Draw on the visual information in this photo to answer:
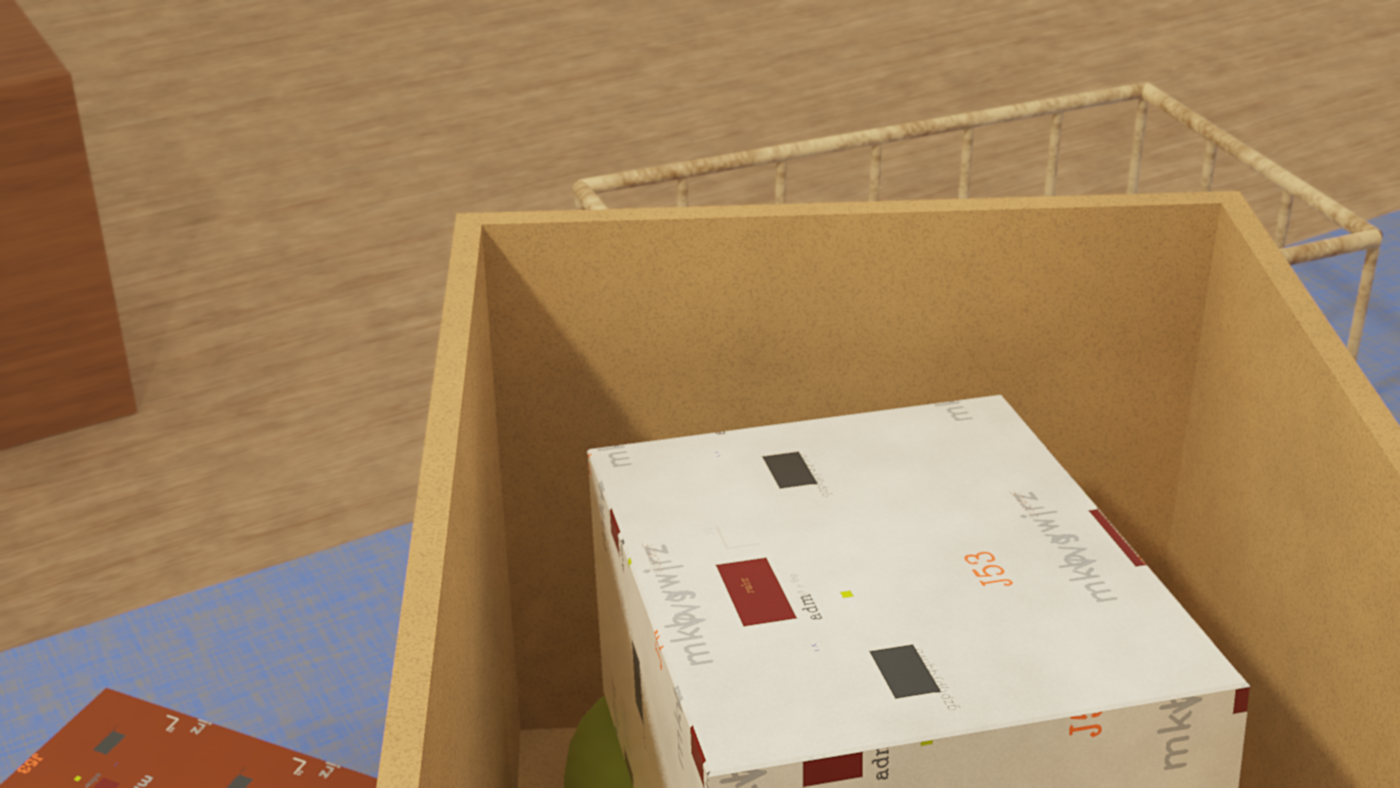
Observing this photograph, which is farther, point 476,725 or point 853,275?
point 853,275

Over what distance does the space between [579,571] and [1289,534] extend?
25.3 cm

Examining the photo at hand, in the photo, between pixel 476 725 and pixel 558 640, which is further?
pixel 558 640

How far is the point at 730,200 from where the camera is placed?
302.0 cm

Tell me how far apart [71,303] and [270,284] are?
457mm

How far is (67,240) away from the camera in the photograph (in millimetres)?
2320

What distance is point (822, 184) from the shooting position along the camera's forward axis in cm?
306.9

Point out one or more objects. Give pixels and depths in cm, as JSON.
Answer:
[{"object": "box", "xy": [892, 615], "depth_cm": 49.4}]

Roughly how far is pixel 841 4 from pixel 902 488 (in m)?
3.345

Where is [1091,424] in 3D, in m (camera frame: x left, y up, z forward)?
(-0.138, -0.011, 0.657)

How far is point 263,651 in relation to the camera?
0.765 metres

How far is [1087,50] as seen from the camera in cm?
356.6

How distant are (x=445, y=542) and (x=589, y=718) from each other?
19.0cm

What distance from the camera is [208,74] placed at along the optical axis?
349.7cm

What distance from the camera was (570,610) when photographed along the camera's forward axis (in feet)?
2.262

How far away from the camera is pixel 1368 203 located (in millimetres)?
2993

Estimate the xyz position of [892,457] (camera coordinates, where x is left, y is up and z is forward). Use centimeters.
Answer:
(-5.9, -2.0, 57.4)

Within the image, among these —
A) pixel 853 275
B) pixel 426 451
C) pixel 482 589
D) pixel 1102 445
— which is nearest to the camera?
pixel 426 451
